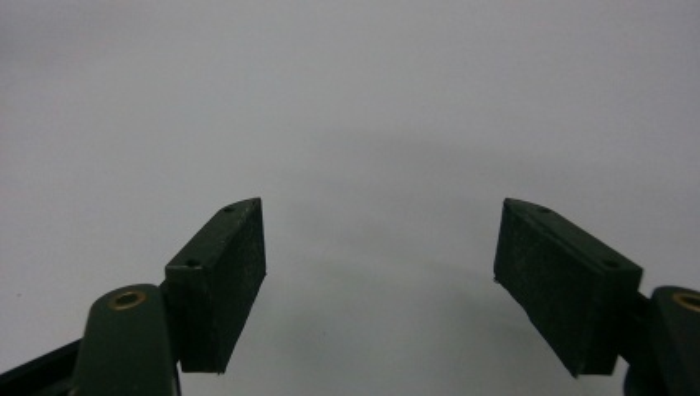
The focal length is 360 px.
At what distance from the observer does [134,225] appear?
0.137m

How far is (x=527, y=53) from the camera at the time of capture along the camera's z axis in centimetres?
19.0

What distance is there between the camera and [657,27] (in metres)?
0.198

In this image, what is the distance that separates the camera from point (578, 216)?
0.131m

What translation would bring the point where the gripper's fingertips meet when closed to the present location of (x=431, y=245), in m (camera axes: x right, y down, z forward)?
(0.020, 0.010, 0.015)

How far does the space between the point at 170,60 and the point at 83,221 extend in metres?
0.107

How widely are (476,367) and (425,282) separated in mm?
29

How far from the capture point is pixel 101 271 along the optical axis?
12.7 cm

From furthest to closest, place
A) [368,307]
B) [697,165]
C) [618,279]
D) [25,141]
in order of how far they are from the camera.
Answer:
[25,141] → [697,165] → [368,307] → [618,279]

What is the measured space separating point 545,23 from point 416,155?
0.130 m

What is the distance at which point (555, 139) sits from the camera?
15.3 centimetres

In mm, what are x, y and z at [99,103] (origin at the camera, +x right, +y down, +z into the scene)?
(-127, -48, 182)

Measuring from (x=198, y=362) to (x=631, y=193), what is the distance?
6.12 inches

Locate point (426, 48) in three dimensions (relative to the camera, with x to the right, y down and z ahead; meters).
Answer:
(0.043, -0.082, 0.197)

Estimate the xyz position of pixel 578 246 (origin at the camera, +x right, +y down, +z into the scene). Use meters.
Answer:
(0.045, 0.010, 0.070)

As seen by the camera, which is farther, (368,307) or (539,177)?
(539,177)

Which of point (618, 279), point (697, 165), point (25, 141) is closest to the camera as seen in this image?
point (618, 279)

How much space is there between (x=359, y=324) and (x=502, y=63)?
0.153m

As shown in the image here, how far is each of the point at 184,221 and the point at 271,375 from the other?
0.067m

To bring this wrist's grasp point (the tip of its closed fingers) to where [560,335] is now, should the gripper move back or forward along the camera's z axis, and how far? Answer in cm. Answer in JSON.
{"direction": "back", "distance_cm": 3.9}

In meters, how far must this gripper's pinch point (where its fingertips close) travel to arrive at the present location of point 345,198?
0.031

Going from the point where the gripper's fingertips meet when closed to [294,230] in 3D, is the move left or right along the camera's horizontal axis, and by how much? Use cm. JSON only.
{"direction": "left", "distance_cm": 2.9}

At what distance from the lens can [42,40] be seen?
0.221 metres

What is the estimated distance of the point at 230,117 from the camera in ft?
0.559

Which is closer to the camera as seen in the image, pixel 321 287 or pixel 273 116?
pixel 321 287

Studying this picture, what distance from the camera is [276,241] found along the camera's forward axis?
0.131 meters

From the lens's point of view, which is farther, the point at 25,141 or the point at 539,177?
the point at 25,141
